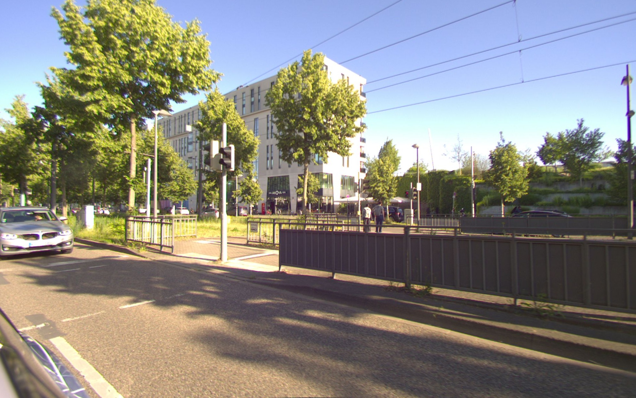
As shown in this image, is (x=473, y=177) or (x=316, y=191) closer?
(x=316, y=191)

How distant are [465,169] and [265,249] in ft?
140

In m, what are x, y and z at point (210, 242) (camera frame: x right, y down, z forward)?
(-3.94, 1.65, 12.63)

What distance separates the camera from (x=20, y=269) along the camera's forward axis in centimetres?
800

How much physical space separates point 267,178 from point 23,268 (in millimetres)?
54783

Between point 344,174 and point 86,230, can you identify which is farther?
point 344,174

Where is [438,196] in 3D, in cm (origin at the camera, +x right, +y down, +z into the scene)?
(1915, -15, 5063)

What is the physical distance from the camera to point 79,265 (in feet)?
27.5

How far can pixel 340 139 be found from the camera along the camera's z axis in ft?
74.9

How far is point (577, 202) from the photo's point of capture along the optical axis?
3371 cm

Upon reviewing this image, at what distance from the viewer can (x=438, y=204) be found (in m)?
50.6

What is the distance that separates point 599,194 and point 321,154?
31359 millimetres

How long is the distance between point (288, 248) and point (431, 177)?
45264 mm

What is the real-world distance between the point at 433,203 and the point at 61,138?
151 feet

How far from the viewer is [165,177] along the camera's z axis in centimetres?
3454

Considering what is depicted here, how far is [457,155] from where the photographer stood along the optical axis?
166 ft

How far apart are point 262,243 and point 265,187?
51765 millimetres

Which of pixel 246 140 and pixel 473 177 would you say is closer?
pixel 246 140

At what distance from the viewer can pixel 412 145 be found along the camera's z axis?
17.4m

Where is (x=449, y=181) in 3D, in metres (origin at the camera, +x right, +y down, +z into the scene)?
(19.33, -2.31, 46.97)

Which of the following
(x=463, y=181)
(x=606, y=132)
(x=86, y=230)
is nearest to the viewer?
(x=86, y=230)

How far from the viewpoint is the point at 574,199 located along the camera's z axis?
33856 mm

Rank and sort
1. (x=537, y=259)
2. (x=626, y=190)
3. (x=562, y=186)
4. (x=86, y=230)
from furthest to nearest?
(x=562, y=186) → (x=626, y=190) → (x=86, y=230) → (x=537, y=259)
